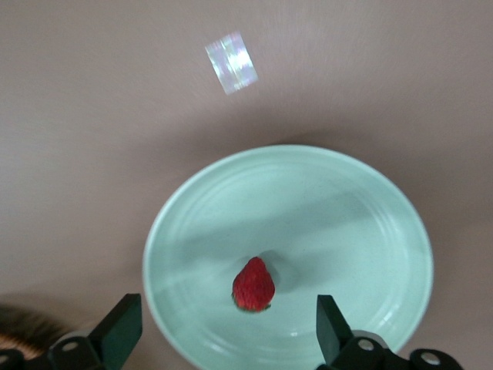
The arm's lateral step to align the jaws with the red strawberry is 1.4 centimetres right.
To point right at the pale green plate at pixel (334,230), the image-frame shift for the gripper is up.
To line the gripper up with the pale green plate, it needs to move 7.1 centimetres right.
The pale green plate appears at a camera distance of 21.1 centimetres.
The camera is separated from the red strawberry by 20.3 centimetres.
